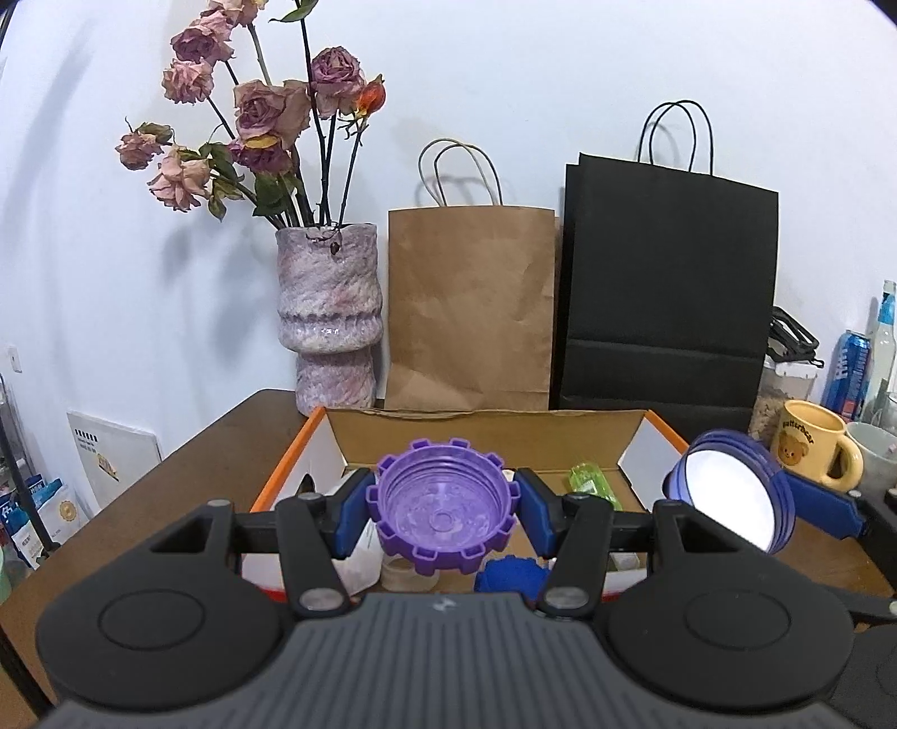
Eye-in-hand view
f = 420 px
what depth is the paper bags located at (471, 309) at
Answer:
48.8 cm
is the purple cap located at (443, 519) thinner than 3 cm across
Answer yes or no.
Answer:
no
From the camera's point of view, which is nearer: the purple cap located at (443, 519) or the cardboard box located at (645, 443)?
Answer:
the purple cap
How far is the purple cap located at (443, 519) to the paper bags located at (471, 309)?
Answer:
37.2 cm
